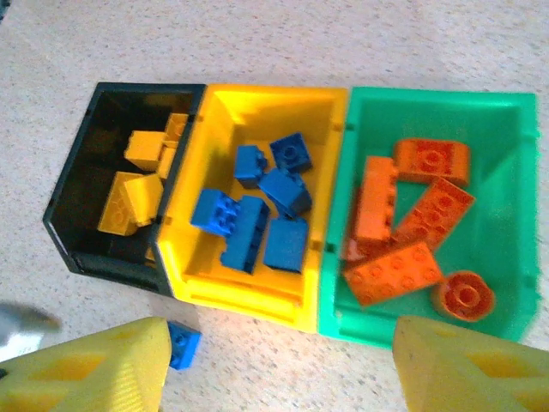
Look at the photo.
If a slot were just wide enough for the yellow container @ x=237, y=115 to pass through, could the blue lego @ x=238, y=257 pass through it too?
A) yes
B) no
A)
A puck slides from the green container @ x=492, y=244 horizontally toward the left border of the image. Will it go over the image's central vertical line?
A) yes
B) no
A)
